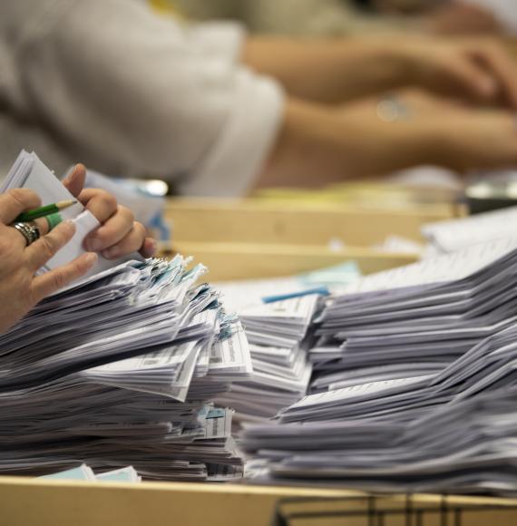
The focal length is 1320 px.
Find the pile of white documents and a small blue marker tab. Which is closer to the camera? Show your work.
Pile of white documents: pixel (274, 357), depth ≈ 163.7 cm
Small blue marker tab: pixel (297, 295), depth ≈ 180.8 cm
Compare the depths: 163.7 < 180.8
Answer: pile of white documents
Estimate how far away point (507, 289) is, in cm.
160.7
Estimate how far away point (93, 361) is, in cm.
149.2
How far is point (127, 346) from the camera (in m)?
1.469
